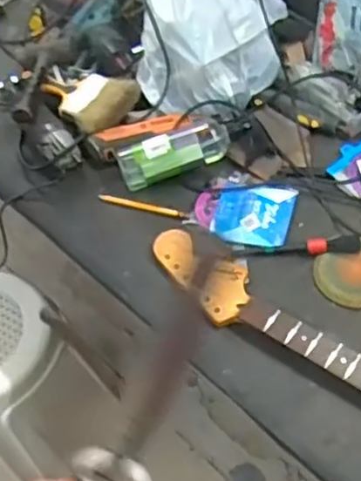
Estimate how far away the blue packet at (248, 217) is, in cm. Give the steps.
Opposite edges: (212, 217), (292, 217)
Real span ≈ 12.4 cm
Span in pixels = 292 - 212 = 80 px
Focal length ≈ 660 px
Depth = focal length × real span / span in pixels = 660 × 12.4 / 80 = 102.3 cm
